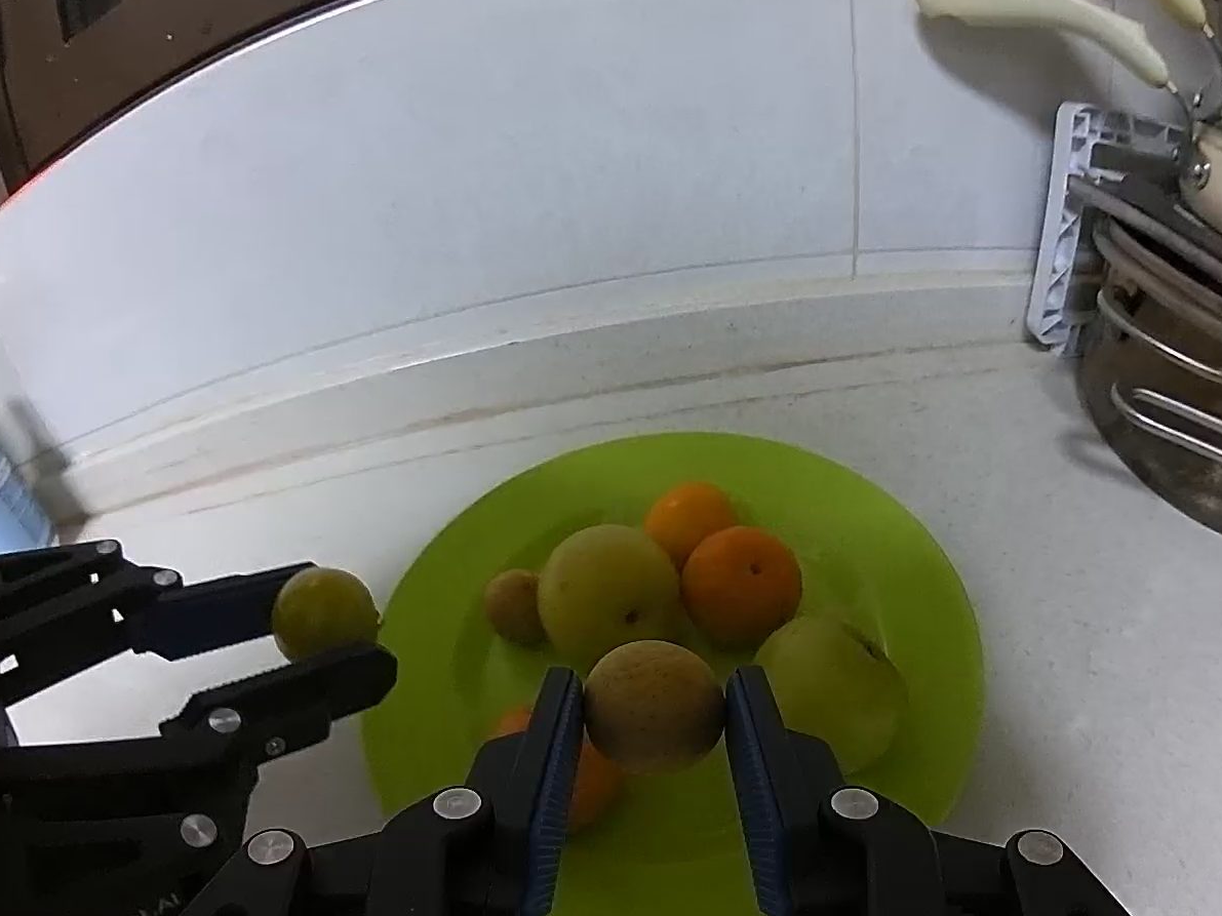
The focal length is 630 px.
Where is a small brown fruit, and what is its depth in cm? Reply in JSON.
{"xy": [513, 606], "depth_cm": 22.4}
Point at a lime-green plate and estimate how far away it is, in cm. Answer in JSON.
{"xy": [910, 526], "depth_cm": 23.5}
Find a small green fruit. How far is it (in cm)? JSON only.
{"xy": [324, 609], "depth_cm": 13.8}
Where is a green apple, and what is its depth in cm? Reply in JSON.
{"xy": [835, 687], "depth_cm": 16.1}
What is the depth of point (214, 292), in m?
0.289
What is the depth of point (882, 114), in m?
0.274
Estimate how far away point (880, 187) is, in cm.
30.5
